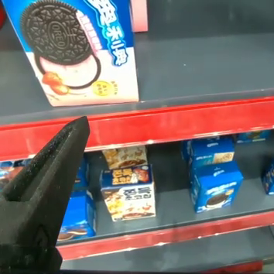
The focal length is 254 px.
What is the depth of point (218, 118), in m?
0.299
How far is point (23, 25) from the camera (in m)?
0.205
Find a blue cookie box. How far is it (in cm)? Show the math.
Pixel: (74, 46)
Edges: (26, 53), (133, 47)
Apparent size = sqrt((133 - 26)**2 + (53 - 47)**2) = 107 px
Physical size ~ 9.6 cm
Distance = focal length * physical size / apparent size = 254 * 9.6 / 107 = 22.8 cm
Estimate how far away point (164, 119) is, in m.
0.289
